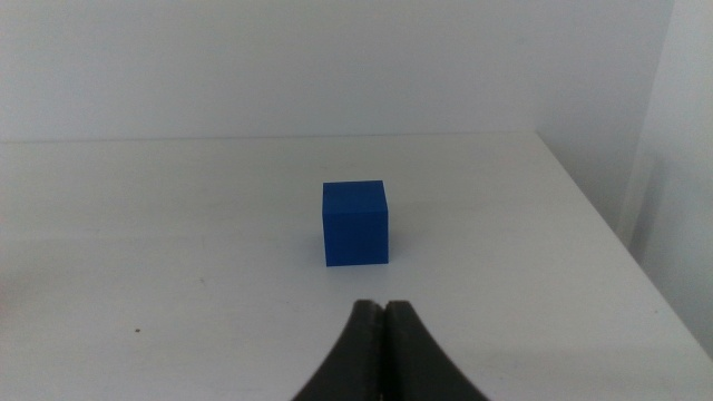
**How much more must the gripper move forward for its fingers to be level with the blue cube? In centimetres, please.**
25 cm

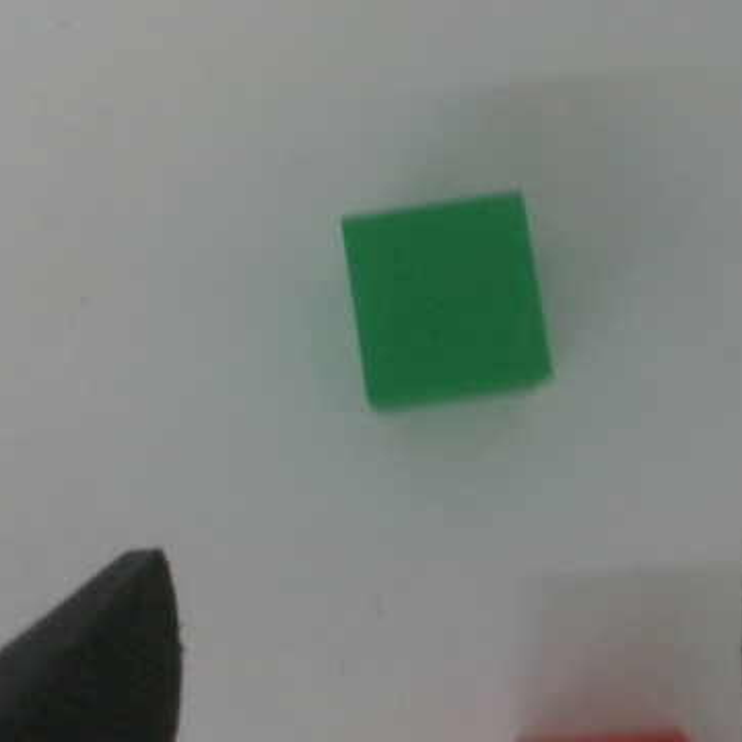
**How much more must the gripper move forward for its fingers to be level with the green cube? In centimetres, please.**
15 cm

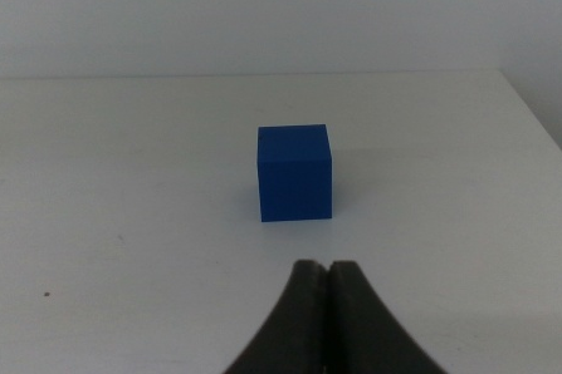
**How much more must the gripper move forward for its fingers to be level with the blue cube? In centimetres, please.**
25 cm

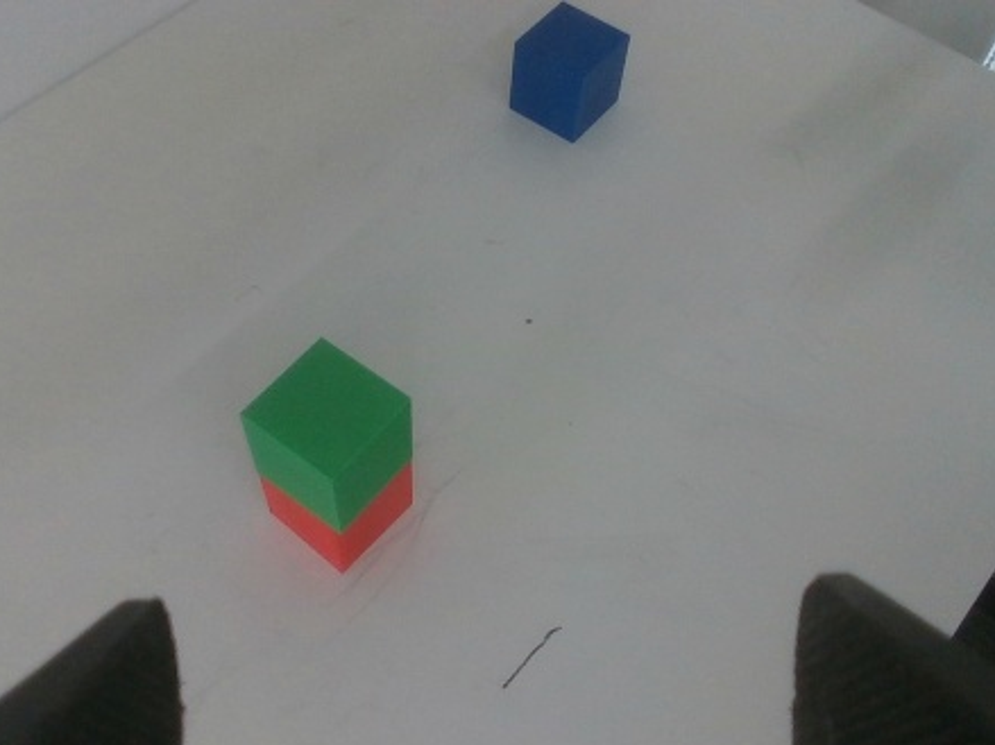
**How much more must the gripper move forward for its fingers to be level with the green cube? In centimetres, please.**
29 cm

